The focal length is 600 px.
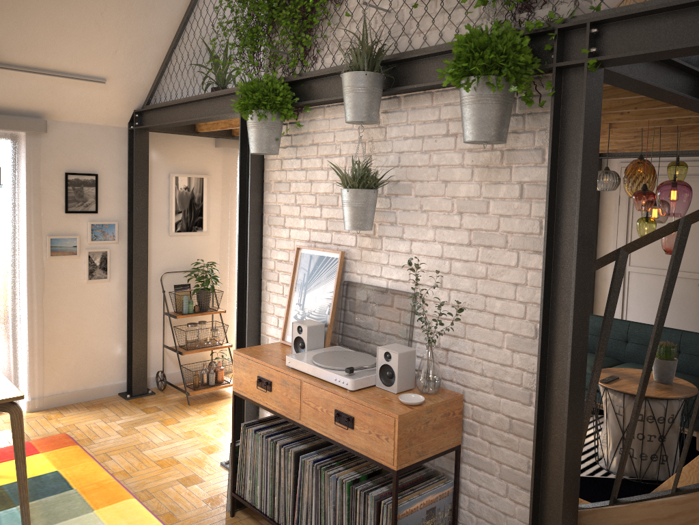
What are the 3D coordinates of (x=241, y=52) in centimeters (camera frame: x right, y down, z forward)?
(-69, -118, 387)

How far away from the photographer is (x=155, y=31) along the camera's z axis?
4595mm

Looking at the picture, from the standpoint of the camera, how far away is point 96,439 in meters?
4.44

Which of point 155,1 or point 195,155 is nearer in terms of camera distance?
point 155,1

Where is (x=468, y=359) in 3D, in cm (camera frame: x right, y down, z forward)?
(54, 55, 274)

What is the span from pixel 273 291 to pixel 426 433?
1603 mm

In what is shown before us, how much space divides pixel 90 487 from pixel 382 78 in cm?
298

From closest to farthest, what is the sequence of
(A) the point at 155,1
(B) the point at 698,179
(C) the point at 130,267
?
(A) the point at 155,1
(C) the point at 130,267
(B) the point at 698,179

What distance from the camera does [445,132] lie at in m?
2.81

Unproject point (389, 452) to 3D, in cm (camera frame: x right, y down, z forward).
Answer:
(16, 89, 248)

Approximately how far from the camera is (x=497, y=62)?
229 cm

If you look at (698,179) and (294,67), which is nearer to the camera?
(294,67)

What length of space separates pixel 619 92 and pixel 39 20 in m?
3.72

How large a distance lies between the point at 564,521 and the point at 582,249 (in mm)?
1048

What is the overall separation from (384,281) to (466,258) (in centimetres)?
54

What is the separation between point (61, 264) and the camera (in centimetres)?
502

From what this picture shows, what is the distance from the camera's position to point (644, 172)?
4283 mm

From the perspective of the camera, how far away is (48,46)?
4321 mm

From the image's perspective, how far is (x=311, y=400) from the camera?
112 inches

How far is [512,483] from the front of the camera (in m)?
2.58

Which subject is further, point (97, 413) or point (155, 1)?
point (97, 413)

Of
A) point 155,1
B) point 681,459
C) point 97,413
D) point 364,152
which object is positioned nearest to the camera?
point 681,459

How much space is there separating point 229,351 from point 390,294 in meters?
3.01
